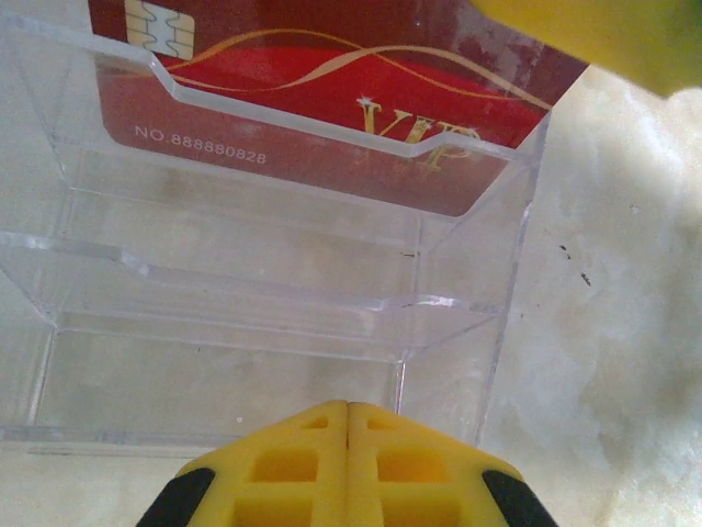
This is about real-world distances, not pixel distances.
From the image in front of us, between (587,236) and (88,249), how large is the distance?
0.17m

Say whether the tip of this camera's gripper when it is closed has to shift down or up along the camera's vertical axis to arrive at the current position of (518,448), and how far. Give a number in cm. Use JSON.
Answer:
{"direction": "down", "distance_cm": 3.1}

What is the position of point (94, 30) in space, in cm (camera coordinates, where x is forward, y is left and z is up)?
(7.1, 4.2, 4.0)

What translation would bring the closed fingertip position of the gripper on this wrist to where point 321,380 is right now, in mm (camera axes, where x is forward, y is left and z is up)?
(40, 8, -1)

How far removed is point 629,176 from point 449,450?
0.16 m

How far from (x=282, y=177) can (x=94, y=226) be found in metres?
0.06

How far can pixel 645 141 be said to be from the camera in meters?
0.18

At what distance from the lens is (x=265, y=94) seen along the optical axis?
0.08 meters

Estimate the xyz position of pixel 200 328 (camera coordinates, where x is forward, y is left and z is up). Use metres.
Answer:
(0.124, 0.041, -0.018)

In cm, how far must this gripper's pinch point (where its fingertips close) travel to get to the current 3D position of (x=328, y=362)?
4.2

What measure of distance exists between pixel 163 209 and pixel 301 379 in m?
0.06

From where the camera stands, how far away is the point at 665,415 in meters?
0.18

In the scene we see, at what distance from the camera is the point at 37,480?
0.11 metres

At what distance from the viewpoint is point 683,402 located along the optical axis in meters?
0.18

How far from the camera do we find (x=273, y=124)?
0.281ft

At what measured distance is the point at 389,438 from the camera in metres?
0.07

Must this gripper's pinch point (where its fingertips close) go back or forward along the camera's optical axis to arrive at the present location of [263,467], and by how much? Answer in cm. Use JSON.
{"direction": "back", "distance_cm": 2.2}

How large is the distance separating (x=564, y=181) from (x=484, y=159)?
93 mm

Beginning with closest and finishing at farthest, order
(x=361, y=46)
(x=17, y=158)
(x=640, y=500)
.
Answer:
(x=361, y=46) < (x=17, y=158) < (x=640, y=500)

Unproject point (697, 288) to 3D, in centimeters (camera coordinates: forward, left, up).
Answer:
(18.6, -15.4, -0.9)

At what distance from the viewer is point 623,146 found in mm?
178

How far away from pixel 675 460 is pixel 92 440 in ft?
0.71

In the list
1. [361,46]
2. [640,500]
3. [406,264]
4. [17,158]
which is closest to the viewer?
[361,46]

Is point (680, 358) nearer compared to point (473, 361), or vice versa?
point (473, 361)

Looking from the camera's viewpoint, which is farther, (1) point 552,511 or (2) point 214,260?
(1) point 552,511

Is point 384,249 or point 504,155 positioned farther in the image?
point 384,249

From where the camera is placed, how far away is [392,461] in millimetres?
72
